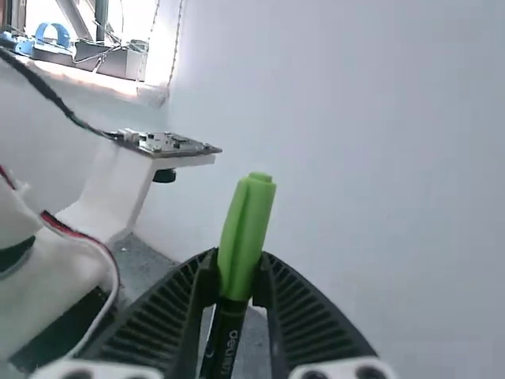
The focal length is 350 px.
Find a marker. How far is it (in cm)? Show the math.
Pixel: (246, 224)
Edge pixels: (219, 273), (252, 280)
Apparent size = sqrt((252 - 219)^2 + (280 - 273)^2) = 34 px
Actual size ≈ 1.2 cm
Depth = focal length * actual size / apparent size = 350 * 1.2 / 34 = 12.4 cm
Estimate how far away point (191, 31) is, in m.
0.51
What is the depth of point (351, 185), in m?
0.41
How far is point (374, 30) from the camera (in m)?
0.37
